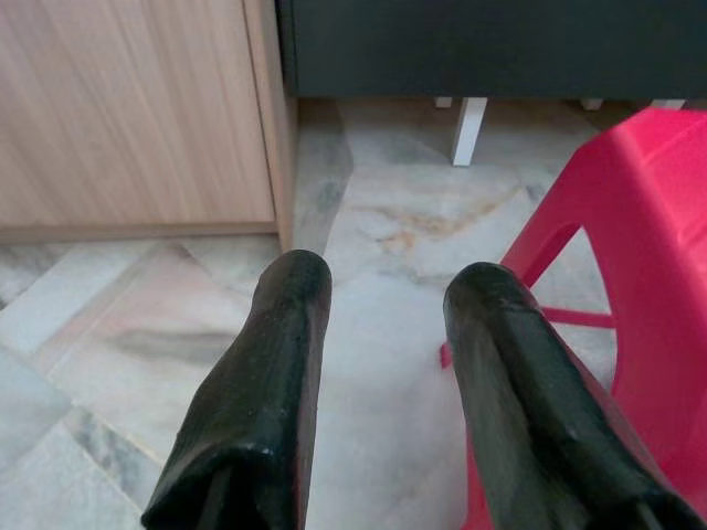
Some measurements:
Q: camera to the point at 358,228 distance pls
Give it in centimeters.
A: 86.9 cm, roughly.
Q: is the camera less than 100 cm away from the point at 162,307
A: Yes.
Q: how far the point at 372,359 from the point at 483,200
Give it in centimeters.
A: The distance is about 44.1 cm.
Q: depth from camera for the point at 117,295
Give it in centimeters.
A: I'd say 74.6 cm.
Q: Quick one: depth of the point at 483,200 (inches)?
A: 36.8 in from the camera.
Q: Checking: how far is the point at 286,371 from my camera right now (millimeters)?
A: About 62 mm from the camera.
